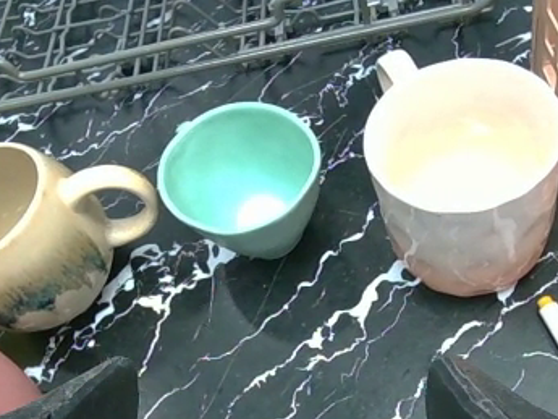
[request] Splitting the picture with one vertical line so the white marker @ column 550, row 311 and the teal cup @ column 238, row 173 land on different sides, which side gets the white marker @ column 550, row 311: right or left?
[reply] right
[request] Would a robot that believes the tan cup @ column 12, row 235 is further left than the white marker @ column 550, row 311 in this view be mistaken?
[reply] no
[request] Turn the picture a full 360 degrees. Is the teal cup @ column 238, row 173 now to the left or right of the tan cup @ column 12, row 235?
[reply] right
